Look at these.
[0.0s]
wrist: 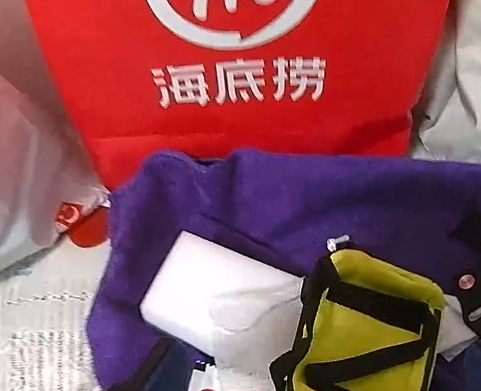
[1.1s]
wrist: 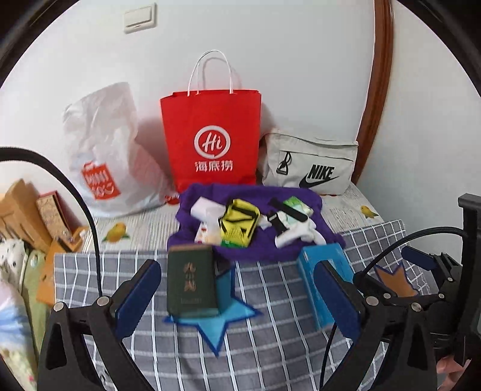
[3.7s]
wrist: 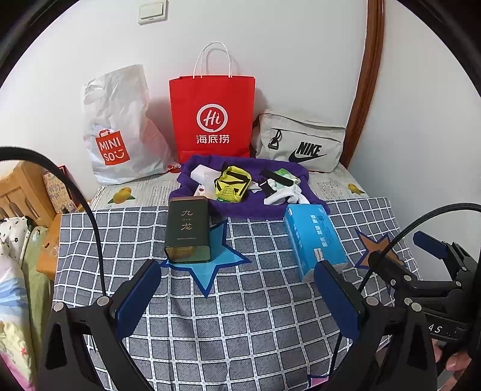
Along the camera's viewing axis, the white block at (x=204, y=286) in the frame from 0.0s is one hundred eighty-nine millimetres out.
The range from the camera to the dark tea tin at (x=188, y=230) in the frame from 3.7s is three hundred twelve millimetres.
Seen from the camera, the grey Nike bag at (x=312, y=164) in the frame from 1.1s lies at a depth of four hundred seventy-eight millimetres.
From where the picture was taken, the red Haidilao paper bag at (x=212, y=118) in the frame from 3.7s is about four hundred sixty millimetres away.
